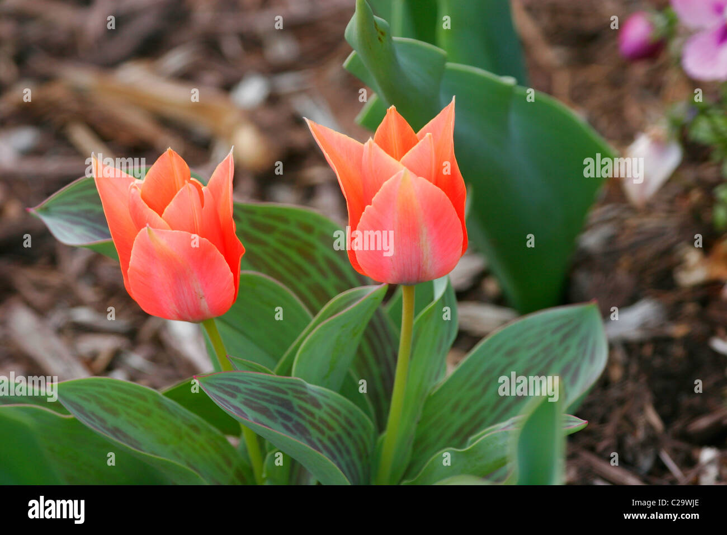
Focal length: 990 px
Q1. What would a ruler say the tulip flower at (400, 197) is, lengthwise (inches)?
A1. approx. 2.4 in

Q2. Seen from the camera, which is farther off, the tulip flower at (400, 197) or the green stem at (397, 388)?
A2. the green stem

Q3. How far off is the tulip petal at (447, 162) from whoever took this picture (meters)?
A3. approx. 0.349 m

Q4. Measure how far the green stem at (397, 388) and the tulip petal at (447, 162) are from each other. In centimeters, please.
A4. approx. 9.7 cm

